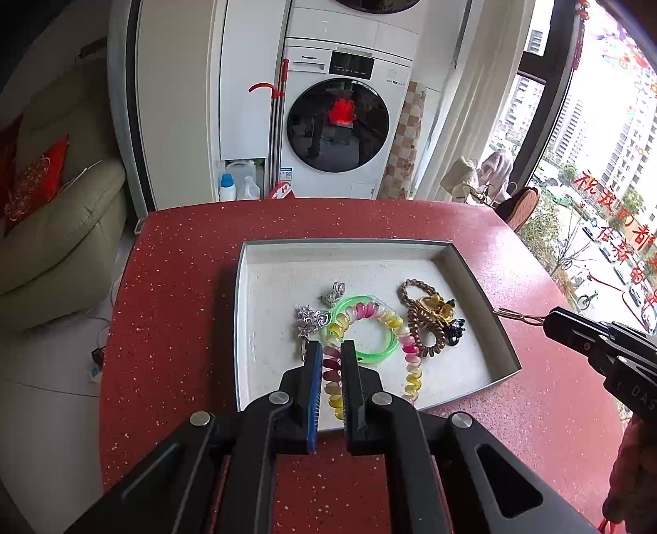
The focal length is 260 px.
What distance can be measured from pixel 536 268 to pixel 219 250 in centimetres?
58.9

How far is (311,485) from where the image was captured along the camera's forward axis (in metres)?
0.152

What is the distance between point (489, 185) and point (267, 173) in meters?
0.941

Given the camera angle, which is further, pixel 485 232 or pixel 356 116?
pixel 356 116

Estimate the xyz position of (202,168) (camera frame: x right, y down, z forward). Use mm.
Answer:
(-457, -363, 807)

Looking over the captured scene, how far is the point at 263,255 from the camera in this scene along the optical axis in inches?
11.91

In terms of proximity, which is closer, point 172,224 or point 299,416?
point 299,416

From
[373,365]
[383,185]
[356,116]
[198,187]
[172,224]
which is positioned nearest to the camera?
[373,365]

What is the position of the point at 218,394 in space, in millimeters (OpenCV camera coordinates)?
(-101, 115, 197)

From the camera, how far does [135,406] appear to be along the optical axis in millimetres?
168

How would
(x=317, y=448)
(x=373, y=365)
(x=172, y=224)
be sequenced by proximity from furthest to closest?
(x=172, y=224) → (x=373, y=365) → (x=317, y=448)

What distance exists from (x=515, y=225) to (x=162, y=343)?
107.9 centimetres

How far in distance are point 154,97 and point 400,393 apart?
98.8 centimetres

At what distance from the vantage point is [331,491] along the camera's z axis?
150mm

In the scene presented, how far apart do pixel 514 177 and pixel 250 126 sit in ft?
4.158

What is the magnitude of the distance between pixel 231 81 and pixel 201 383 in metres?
1.141

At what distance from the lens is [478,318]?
0.287m

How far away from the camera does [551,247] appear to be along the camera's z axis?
9.917 feet

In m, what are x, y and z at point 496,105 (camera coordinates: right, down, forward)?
(0.727, -0.723, 0.781)

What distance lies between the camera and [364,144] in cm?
118.1

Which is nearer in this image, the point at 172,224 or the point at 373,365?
the point at 373,365

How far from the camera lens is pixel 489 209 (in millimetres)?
548

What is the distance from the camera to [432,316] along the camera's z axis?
0.260m
